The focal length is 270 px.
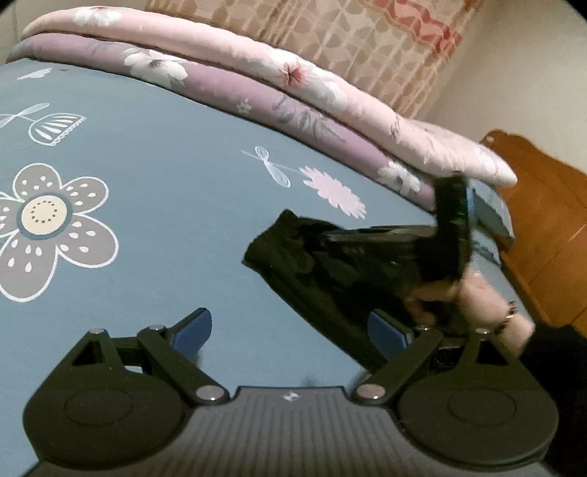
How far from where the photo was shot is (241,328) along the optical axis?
0.675ft

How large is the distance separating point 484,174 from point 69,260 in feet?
3.261

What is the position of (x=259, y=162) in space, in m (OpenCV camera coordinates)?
(-0.053, -0.144, 0.445)

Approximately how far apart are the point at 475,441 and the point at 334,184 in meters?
0.529

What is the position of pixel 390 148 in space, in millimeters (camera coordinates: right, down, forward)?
(281, -280, 697)

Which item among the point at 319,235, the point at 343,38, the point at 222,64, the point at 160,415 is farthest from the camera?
the point at 343,38

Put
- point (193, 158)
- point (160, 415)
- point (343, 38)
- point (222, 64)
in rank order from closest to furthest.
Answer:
point (160, 415), point (193, 158), point (222, 64), point (343, 38)

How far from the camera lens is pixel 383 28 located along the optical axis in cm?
143.4

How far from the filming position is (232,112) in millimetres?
594

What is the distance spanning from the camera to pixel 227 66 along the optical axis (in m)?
0.561

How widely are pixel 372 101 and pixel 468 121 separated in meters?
1.394

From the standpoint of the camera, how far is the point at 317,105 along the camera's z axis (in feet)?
2.079

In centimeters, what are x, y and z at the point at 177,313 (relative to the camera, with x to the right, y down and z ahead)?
(-8.4, 4.9, 18.6)

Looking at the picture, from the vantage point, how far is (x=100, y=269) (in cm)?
17.4

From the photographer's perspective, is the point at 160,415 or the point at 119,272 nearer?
the point at 160,415

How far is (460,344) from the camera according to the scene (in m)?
0.080

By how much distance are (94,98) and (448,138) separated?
1.011 metres

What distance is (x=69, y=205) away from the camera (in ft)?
0.629

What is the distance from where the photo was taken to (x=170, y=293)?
0.195m

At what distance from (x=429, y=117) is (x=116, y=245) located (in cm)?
235.9

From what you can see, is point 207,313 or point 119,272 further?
point 119,272

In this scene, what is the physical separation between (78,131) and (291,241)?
33.1cm

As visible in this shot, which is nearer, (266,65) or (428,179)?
(266,65)
